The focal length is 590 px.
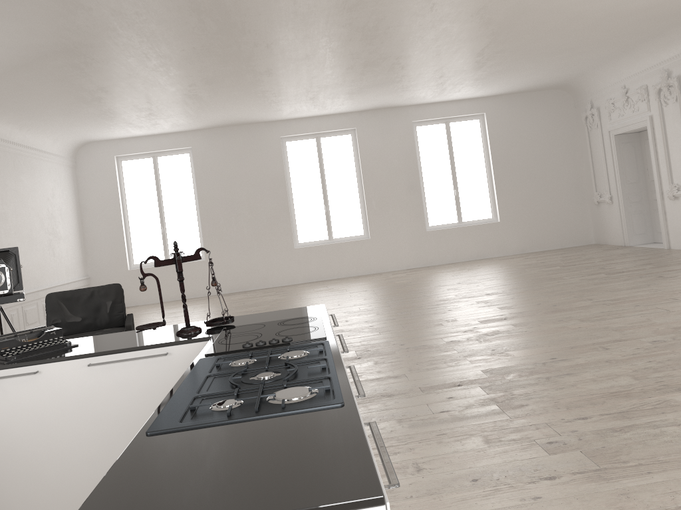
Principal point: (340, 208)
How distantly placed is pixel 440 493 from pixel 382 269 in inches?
431

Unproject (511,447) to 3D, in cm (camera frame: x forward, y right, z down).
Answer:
(325, 94, 133)

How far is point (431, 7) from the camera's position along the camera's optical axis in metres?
7.25

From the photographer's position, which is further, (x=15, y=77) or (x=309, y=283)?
(x=309, y=283)

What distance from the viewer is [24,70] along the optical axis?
7.68m

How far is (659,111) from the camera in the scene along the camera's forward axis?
36.0 ft

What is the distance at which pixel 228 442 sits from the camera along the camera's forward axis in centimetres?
138

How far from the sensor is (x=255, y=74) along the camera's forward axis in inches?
367

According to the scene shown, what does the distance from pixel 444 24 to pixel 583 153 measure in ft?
25.1

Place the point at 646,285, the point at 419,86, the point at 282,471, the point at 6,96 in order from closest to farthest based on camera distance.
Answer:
the point at 282,471
the point at 646,285
the point at 6,96
the point at 419,86

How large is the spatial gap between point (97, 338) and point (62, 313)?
364 cm

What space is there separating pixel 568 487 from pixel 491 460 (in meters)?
0.46

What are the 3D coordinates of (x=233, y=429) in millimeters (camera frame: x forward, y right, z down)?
(1468, -267, 555)

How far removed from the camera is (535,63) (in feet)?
36.4

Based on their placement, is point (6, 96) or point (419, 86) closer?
point (6, 96)

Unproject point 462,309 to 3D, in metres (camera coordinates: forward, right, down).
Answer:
(7.67, 1.59, 1.32)

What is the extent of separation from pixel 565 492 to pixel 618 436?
28.2 inches

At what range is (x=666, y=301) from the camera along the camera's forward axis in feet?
21.4

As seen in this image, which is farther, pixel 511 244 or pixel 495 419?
pixel 511 244

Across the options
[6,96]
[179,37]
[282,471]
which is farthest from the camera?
[6,96]

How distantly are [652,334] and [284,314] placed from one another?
12.1ft

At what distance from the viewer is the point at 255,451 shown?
4.30 ft

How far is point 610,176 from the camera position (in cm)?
1307
